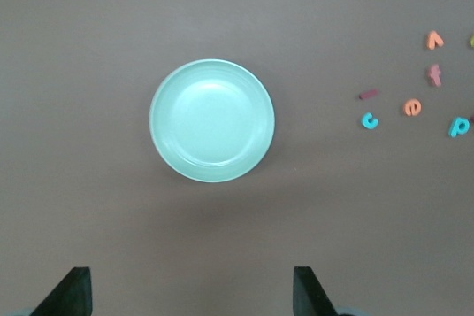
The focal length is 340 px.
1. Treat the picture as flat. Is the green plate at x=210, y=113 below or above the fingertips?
In the picture, the green plate at x=210, y=113 is above the fingertips.
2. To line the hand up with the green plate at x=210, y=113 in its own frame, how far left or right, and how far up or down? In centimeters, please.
Aligning the claw with the green plate at x=210, y=113 in gripper coordinates takes 0.3 centimeters to the right and 7.7 centimeters up.
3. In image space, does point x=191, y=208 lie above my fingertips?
Yes.
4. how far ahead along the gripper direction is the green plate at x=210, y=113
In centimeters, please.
Depth-wise, along the approach, the green plate at x=210, y=113 lies in front of the fingers by 40.6 centimeters.
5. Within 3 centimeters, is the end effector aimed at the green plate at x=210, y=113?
No.
